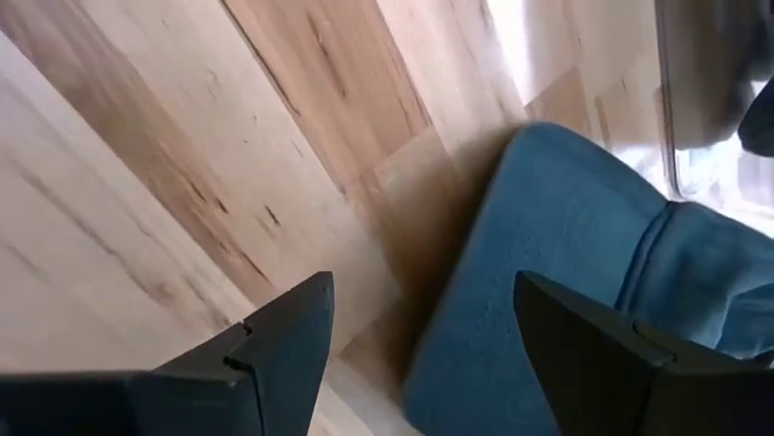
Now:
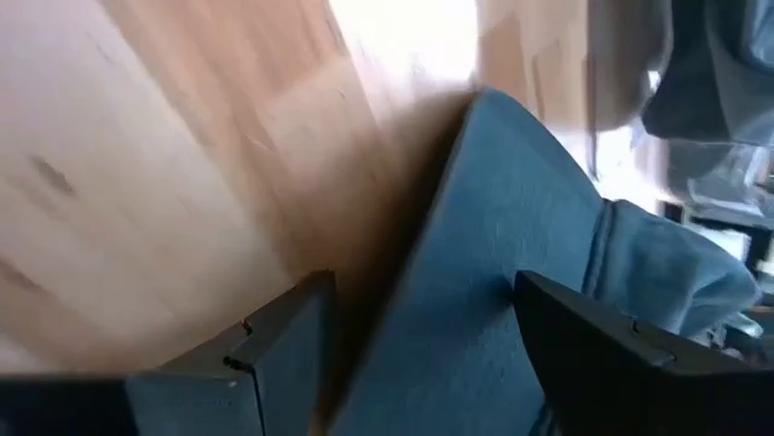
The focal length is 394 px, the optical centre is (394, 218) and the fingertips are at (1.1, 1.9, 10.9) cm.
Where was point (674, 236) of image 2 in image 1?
[733, 240]
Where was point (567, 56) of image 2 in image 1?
[635, 91]
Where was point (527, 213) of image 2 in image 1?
[561, 226]
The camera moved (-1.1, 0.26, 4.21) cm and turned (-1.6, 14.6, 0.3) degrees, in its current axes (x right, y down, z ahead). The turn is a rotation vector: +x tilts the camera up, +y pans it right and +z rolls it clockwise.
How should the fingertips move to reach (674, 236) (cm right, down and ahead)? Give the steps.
In image 1: (733, 240)
Lens distortion: small
Corrected for the turn = (733, 240) rotated by (1.6, -14.6, -0.3) degrees = (587, 225)
Disparity in x = 587 - 674 = -87 px
Pixels from centre = 587 - 394 = 193 px
Depth = (focal length * move right - pixels from centre * move ahead) / disparity = (394 * (-1.1) - 193 * 4.21) / (-87) = (-433.4 - 812.53) / (-87) = -1245.93 / (-87) = 14.3 cm
Right of the camera = (x - centre x) * depth / focal length = (674 - 394) * 14.3 / 394 = 10.2 cm
Down from the camera = (y - centre y) * depth / focal length = (236 - 218) * 14.3 / 394 = 0.7 cm
From the fingertips = (right, down, depth) - fingertips = (10.2, 0.7, 14.3) - (1.1, 1.9, 10.9) = (9.1, -1.2, 3.4) cm
Between the fingers? no
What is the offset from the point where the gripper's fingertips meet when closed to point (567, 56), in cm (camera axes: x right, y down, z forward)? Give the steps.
In image 1: (635, 91)
Lens distortion: small
Corrected for the turn = (635, 91) rotated by (1.6, -14.6, -0.3) degrees = (514, 92)
Disparity in x = 514 - 567 = -53 px
Pixels from centre = 514 - 394 = 120 px
Depth = (focal length * move right - pixels from centre * move ahead) / disparity = (394 * (-1.1) - 120 * 4.21) / (-53) = (-433.4 - 505.2) / (-53) = -938.6 / (-53) = 17.7 cm
Right of the camera = (x - centre x) * depth / focal length = (567 - 394) * 17.7 / 394 = 7.8 cm
Down from the camera = (y - centre y) * depth / focal length = (56 - 218) * 17.7 / 394 = -7.3 cm
From the fingertips = (right, down, depth) - fingertips = (7.8, -7.3, 17.7) - (1.1, 1.9, 10.9) = (6.7, -9.2, 6.8) cm
Between the fingers? no
